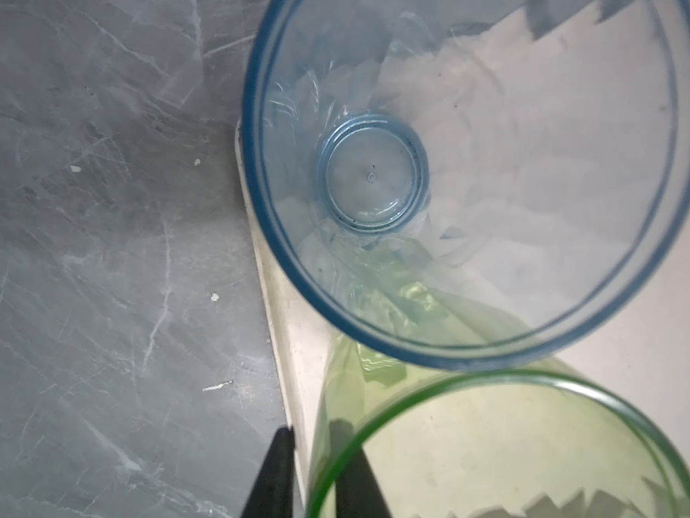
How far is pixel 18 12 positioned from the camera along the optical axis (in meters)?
0.181

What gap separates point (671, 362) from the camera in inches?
9.26

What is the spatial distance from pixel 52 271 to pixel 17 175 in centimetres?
5.5

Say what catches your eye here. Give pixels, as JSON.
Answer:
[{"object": "blue-grey glass", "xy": [477, 134]}]

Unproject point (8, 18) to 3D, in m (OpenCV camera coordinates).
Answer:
(-0.185, -0.124, 0.181)

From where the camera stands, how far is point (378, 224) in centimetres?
20.9

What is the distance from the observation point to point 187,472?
23.0 cm

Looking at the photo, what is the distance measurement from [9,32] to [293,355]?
0.232 metres

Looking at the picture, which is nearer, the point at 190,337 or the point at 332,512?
the point at 332,512

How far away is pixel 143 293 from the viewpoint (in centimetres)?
21.0

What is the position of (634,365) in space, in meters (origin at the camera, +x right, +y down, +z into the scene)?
(0.169, 0.058, 0.234)

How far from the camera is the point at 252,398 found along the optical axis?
0.738ft

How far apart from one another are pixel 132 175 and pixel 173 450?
0.159m

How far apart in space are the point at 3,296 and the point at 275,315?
0.163 m

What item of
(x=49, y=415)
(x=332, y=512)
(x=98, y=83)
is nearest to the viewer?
(x=332, y=512)

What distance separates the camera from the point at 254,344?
21.9 cm

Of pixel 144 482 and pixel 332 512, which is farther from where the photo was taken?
pixel 144 482

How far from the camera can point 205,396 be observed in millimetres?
223
